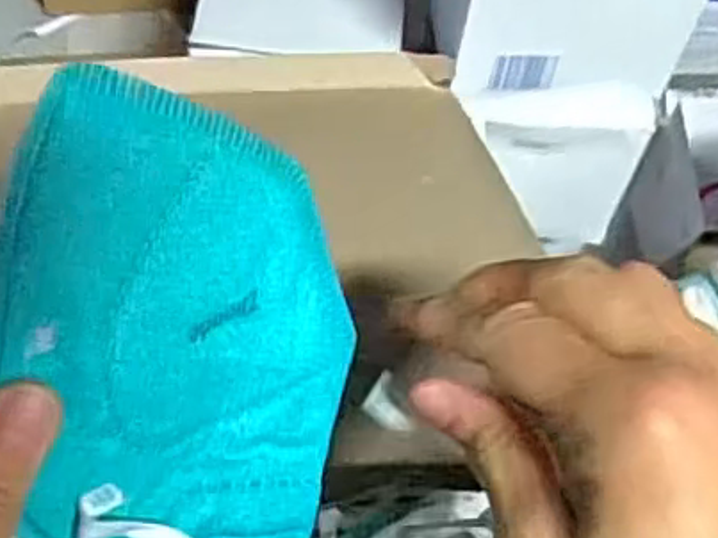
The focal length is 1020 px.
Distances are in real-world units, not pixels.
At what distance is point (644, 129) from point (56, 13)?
2.157 feet

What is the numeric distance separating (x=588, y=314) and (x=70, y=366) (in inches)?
5.44

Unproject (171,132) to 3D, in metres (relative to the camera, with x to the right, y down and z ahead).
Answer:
(-0.044, -0.032, 0.237)

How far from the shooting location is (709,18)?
1.127 m

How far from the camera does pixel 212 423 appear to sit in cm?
26.2

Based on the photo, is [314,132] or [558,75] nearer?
[314,132]

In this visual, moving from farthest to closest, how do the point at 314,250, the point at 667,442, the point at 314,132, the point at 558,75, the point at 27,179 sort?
the point at 558,75
the point at 314,132
the point at 314,250
the point at 667,442
the point at 27,179

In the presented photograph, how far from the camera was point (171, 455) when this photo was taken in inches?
10.00

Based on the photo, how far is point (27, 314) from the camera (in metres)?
0.223

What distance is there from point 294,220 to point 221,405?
5.2 centimetres

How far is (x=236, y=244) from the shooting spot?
0.254 m

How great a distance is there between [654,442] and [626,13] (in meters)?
0.617

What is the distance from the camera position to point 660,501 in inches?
9.64

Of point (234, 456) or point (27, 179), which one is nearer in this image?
point (27, 179)

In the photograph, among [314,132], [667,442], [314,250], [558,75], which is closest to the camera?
[667,442]

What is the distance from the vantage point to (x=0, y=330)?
22.0 cm

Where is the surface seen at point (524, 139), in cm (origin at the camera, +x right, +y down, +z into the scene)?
(14.2, -11.1, 89.6)

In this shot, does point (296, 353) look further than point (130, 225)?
Yes

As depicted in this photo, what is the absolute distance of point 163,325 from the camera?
243 millimetres

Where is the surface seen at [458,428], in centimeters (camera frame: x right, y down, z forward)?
(2.8, 4.6, 29.4)

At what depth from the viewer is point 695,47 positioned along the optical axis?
1.159 meters

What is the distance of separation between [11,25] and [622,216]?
2.426 feet

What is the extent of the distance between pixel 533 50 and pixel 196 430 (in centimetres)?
62.8
